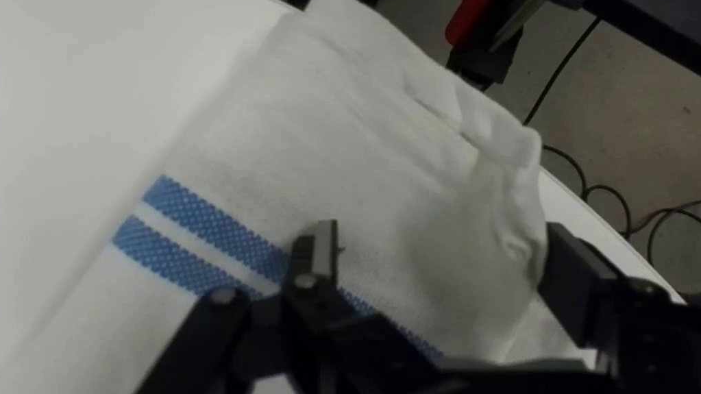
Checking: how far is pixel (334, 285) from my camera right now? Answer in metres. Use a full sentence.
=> The camera sees pixel (334, 285) at a depth of 0.125 metres.
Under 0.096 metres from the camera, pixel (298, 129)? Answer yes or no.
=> no
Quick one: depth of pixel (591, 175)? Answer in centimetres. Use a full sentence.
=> Pixel (591, 175) appears at a camera distance of 108.0 centimetres.
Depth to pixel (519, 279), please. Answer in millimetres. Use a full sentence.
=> Pixel (519, 279) lies at roughly 174 millimetres from the camera.
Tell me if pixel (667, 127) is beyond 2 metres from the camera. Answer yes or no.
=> no
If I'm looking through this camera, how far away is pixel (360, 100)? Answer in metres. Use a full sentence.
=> The range from the camera to pixel (360, 100) is 0.171 metres.
